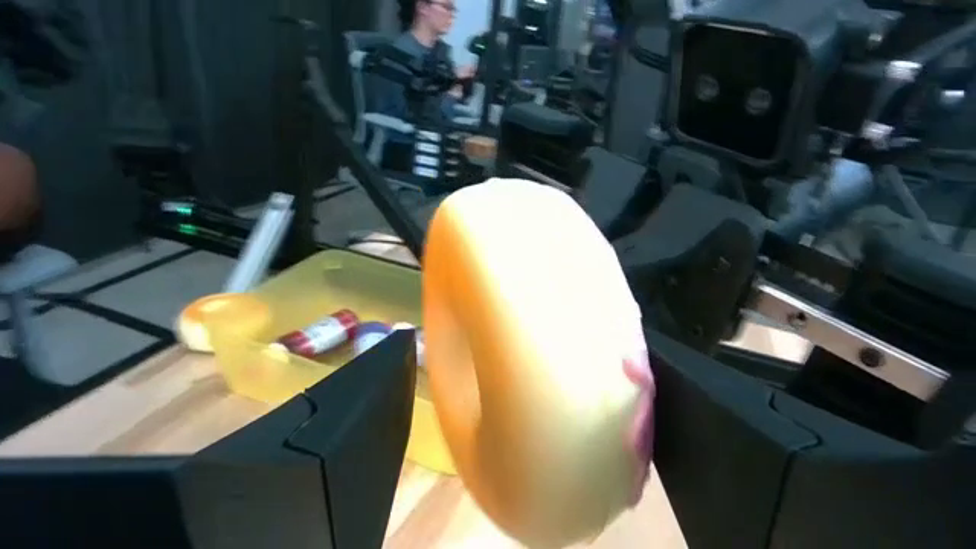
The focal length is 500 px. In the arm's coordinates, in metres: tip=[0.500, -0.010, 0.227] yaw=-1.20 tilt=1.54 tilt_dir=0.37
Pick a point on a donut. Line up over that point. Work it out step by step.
Donut: pixel (241, 307)
Where the gripper would land: (535, 355)
Gap right in the picture ≈ -0.224 m
Gap up in the picture ≈ 0.310 m
Picture right, in the arm's axes = (cos(yaw), sin(yaw)) = (cos(-1.20), sin(-1.20)) = (0.362, -0.932)
Picture up, in the arm's axes = (-sin(yaw), cos(yaw)) = (0.932, 0.362)
Move = gap right × picture right + gap up × picture up = -0.224 × (0.362, -0.932) + 0.310 × (0.932, 0.362) = (0.208, 0.321) m
New position = tip + move = (0.500, -0.010) + (0.208, 0.321) = (0.708, 0.311) m
Length of the move = √(0.208² + 0.321²) = 0.382 m
Lined up before the move (within 0.02 m)? 0.382 ≥ 0.02, so no
